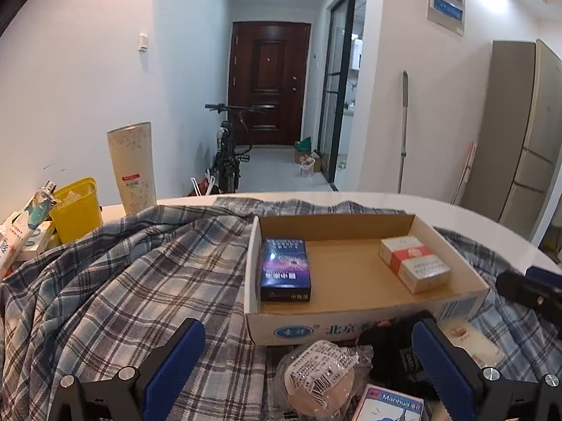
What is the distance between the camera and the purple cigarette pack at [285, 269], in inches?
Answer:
about 10.5in
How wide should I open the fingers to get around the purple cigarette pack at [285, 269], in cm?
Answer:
about 5.1cm
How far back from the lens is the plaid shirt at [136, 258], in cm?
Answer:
about 26.0cm
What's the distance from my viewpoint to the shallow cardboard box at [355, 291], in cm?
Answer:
about 27.5cm
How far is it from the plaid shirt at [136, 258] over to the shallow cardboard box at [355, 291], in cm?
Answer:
about 27.1cm
